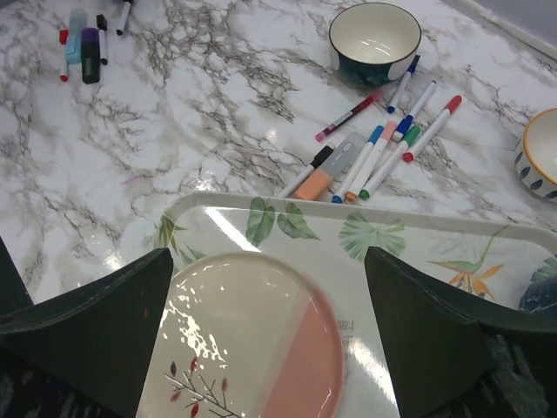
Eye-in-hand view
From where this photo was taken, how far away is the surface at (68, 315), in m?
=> Approximately 0.08 m
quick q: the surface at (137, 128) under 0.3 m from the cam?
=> Nope
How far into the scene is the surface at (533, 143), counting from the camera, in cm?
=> Approximately 38 cm
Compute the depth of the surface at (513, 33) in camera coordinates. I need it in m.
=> Approximately 0.50 m
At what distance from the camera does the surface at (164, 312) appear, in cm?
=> Approximately 35 cm
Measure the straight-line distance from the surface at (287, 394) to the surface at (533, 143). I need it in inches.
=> Approximately 15 in
